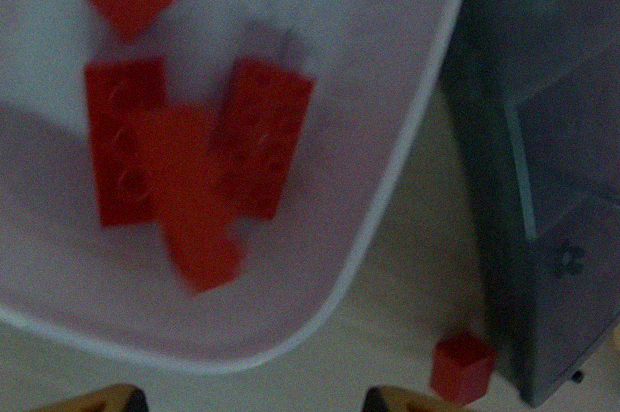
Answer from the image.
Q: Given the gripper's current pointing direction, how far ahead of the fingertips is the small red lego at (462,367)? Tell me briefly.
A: Around 4.2 in forward.
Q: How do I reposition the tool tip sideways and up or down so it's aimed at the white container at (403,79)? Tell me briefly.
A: 2.1 in to the right and 1.7 in up.
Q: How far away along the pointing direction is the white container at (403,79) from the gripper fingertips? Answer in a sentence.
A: I'd say 4.0 in.
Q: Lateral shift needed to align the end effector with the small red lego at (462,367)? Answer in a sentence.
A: My estimate is 5.1 in to the right.
